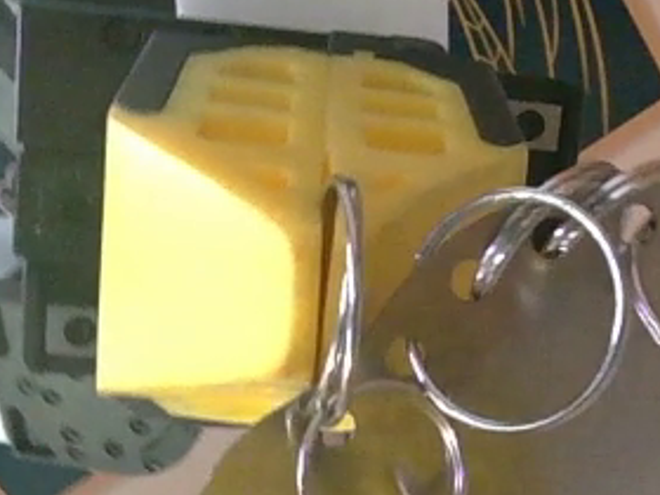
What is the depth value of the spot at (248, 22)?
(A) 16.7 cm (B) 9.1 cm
(A) 16.7 cm

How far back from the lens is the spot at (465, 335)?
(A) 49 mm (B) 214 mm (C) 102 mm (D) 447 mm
(C) 102 mm

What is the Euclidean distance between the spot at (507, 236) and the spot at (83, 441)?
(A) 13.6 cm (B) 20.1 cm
(B) 20.1 cm

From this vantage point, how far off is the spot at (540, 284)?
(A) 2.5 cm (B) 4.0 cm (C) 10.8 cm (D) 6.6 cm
(C) 10.8 cm

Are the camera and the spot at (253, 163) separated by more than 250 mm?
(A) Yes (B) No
(B) No

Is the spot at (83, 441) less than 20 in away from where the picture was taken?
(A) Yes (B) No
(A) Yes

